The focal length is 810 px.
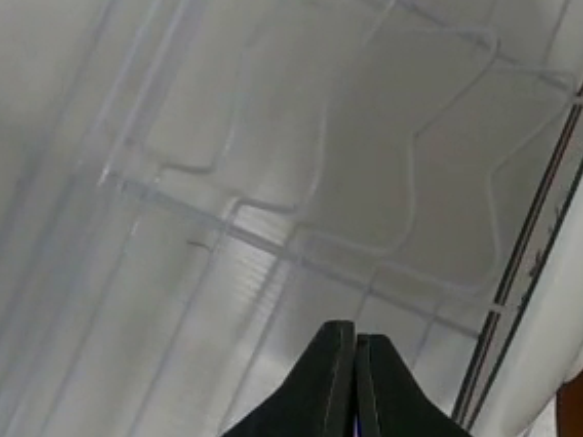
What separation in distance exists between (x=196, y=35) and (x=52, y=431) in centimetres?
16.5

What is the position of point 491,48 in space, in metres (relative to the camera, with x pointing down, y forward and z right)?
(-0.073, 0.342, 0.086)

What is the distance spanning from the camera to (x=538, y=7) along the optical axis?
346mm

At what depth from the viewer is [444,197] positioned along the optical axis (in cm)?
34.2

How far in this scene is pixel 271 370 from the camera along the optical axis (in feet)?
1.094

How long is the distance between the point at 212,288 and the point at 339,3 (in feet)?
0.419

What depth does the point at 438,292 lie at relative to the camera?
1.125 feet

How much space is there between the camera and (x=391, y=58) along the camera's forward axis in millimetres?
337

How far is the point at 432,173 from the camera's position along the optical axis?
341 mm

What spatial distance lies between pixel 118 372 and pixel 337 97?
0.141 meters

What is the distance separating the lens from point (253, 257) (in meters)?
0.332

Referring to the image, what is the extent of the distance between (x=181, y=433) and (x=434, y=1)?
20.7 centimetres

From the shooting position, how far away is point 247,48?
0.329m

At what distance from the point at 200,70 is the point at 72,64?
0.158 feet

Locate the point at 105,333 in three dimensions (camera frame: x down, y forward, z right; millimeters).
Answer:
(45, 324, -72)

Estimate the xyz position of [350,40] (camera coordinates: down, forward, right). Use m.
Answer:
(-0.074, 0.335, 0.025)

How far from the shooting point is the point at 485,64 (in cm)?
34.0

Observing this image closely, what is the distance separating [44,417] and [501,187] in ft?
0.688
